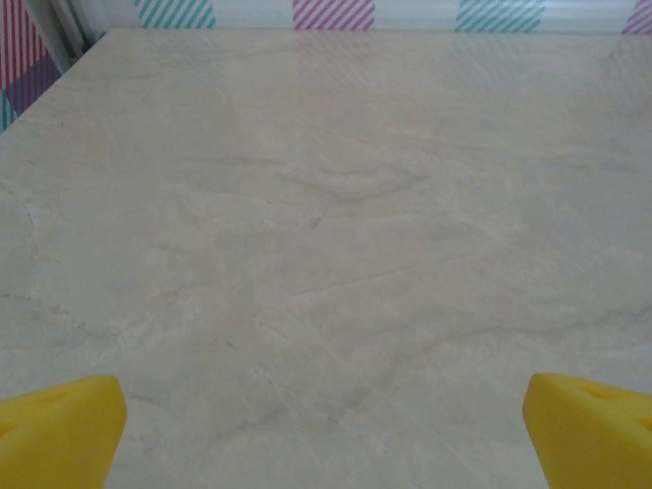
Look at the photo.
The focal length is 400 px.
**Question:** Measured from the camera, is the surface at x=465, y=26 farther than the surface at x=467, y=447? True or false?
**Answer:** true

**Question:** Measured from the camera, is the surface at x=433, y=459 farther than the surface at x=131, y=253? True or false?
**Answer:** false

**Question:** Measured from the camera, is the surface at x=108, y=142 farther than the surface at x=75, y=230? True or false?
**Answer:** true

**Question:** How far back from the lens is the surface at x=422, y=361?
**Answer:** 18.2 centimetres

